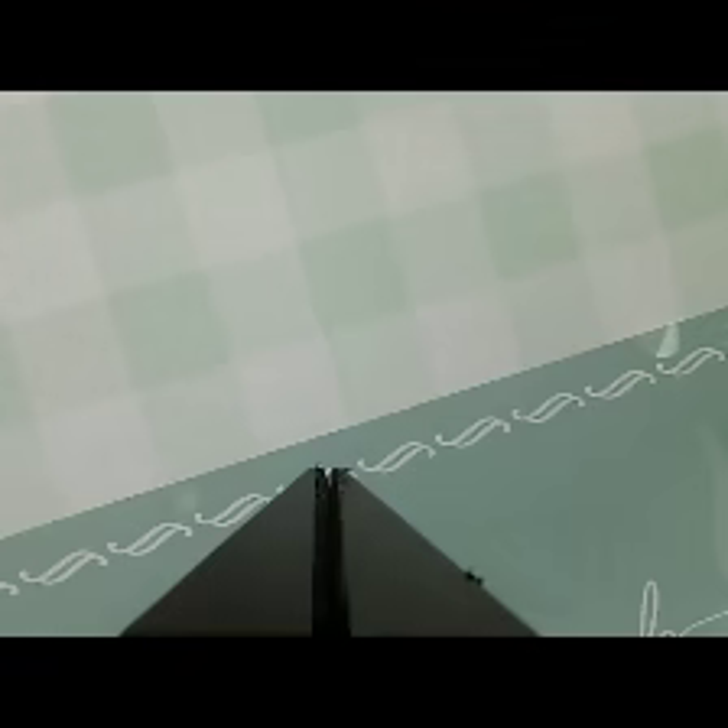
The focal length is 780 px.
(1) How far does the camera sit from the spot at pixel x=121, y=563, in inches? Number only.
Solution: 12.0
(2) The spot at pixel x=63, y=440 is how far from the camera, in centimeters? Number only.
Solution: 29.9
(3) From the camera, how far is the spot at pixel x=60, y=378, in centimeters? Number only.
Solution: 29.8
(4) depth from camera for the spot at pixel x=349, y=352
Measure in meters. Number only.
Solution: 0.316
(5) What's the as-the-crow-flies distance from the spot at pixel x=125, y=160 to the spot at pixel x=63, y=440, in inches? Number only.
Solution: 4.3
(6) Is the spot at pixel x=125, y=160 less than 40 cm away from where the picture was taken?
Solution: yes
